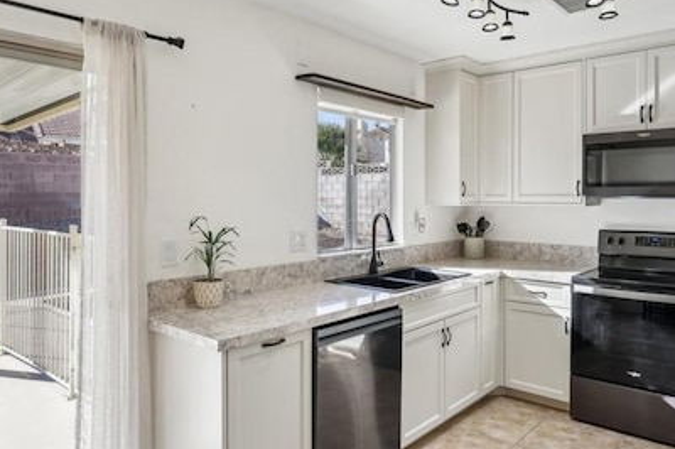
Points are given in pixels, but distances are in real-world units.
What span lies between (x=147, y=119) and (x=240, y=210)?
64 centimetres

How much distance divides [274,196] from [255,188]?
0.44 ft

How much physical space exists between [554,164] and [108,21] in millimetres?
2857

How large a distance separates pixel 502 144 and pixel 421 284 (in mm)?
1457

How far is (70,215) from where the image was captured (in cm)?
226

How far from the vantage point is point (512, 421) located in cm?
320

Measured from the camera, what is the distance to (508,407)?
3.40 m

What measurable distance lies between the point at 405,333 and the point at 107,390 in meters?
1.39

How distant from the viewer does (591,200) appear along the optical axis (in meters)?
3.42

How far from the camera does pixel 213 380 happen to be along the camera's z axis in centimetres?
197

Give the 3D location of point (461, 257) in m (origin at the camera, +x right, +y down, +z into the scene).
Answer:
(1.06, 0.27, 4.23)

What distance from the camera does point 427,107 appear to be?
12.0 feet

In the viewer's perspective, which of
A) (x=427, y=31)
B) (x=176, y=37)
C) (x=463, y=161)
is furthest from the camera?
(x=463, y=161)

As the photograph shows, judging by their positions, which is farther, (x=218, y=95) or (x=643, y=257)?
(x=643, y=257)

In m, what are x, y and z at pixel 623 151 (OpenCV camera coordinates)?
(1.86, -0.48, 3.12)

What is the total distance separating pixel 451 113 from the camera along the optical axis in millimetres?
3735

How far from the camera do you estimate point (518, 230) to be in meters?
4.02

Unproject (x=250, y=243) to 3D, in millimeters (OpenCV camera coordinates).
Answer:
(-445, 97, 2768)

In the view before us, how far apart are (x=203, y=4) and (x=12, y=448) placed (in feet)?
7.21

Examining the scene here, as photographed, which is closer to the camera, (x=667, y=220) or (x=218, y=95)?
(x=218, y=95)

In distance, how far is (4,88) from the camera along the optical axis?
6.92ft

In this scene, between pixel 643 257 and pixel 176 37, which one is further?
pixel 643 257

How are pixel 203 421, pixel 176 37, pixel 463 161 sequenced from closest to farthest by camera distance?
1. pixel 203 421
2. pixel 176 37
3. pixel 463 161
